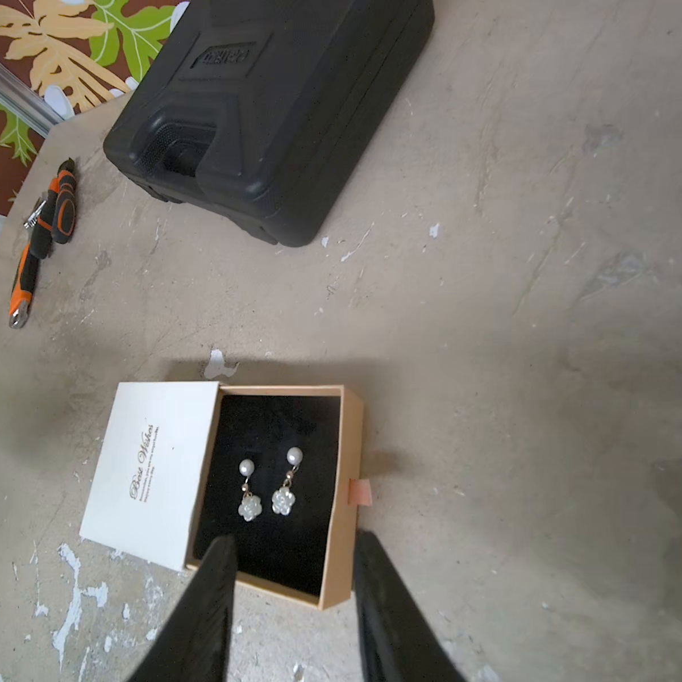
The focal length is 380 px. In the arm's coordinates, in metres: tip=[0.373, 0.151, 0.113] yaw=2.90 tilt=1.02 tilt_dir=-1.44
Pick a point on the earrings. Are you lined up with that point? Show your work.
Earrings: at (285, 503)
Where the gripper would land, going straight down: (406, 552)
Gap right in the image ≈ -0.050 m
Gap up in the image ≈ 0.019 m
Image right, in the arm's axes = (cos(yaw), sin(yaw)) = (cos(2.90), sin(2.90)) = (-0.971, 0.239)
Image up, in the arm's axes = (-sin(yaw), cos(yaw)) = (-0.239, -0.971)
Move = gap right * image right + gap up * image up = -0.050 * (-0.971, 0.239) + 0.019 * (-0.239, -0.971) = (0.044, -0.030) m
New position = tip + move = (0.373, 0.151) + (0.044, -0.030) = (0.417, 0.121) m
Length of the move = sqrt(0.044^2 + (-0.030)^2) = 0.053 m
Lined up (within 0.02 m)? 0.053 >= 0.02, so no
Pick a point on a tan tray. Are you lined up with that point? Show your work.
Tan tray: at (344, 502)
Where the gripper would land, going straight down: (406, 552)
Gap right in the image ≈ -0.019 m
Gap up in the image ≈ 0.018 m
Image right, in the arm's axes = (cos(yaw), sin(yaw)) = (cos(2.90), sin(2.90)) = (-0.971, 0.239)
Image up, in the arm's axes = (-sin(yaw), cos(yaw)) = (-0.239, -0.971)
Move = gap right * image right + gap up * image up = -0.019 * (-0.971, 0.239) + 0.018 * (-0.239, -0.971) = (0.014, -0.022) m
New position = tip + move = (0.373, 0.151) + (0.014, -0.022) = (0.387, 0.129) m
Length of the move = sqrt(0.014^2 + (-0.022)^2) = 0.026 m
Lined up (within 0.02 m)? 0.026 >= 0.02, so no
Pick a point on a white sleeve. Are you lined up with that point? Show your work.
White sleeve: at (149, 473)
Where the gripper would land, going straight down: (406, 552)
Gap right in the image ≈ -0.134 m
Gap up in the image ≈ 0.036 m
Image right, in the arm's axes = (cos(yaw), sin(yaw)) = (cos(2.90), sin(2.90)) = (-0.971, 0.239)
Image up, in the arm's axes = (-sin(yaw), cos(yaw)) = (-0.239, -0.971)
Move = gap right * image right + gap up * image up = -0.134 * (-0.971, 0.239) + 0.036 * (-0.239, -0.971) = (0.122, -0.067) m
New position = tip + move = (0.373, 0.151) + (0.122, -0.067) = (0.495, 0.084) m
Length of the move = sqrt(0.122^2 + (-0.067)^2) = 0.139 m
Lined up (within 0.02 m)? 0.139 >= 0.02, so no
